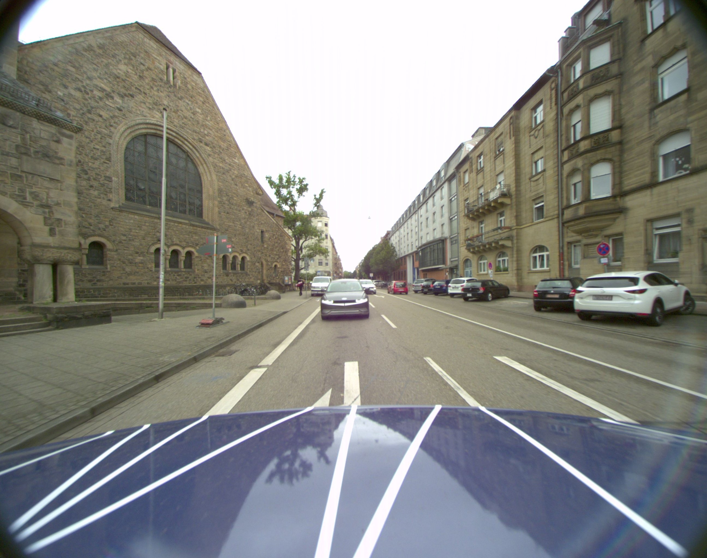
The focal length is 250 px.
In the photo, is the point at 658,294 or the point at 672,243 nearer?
the point at 658,294

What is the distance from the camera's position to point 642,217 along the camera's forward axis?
12126mm

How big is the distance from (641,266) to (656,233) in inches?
65.2

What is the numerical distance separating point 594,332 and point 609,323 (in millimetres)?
1683

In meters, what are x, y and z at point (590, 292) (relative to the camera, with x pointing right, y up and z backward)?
(7.74, -0.36, -8.16)

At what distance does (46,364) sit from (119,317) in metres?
5.80

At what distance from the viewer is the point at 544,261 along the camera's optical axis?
19925mm

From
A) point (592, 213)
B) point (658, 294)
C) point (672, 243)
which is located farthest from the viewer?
point (592, 213)

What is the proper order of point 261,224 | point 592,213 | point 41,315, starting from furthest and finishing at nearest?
point 261,224 → point 592,213 → point 41,315

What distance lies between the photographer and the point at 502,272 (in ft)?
74.2

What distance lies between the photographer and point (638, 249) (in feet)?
40.5

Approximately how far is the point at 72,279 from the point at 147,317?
2.58 metres

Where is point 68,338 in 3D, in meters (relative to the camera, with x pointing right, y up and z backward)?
(-7.78, -1.53, -6.74)

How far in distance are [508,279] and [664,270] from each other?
1047 cm

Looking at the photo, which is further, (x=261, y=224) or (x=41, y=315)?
(x=261, y=224)

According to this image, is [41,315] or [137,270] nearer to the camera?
[41,315]

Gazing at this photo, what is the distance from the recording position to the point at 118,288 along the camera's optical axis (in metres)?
15.1

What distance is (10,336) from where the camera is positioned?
6420 mm

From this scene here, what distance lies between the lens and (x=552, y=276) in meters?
17.5

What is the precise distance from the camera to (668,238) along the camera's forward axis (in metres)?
11.7

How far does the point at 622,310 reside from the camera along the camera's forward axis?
750 cm

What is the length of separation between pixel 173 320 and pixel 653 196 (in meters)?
21.9

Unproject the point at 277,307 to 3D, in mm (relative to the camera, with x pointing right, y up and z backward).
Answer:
(-4698, -1565, -15001)
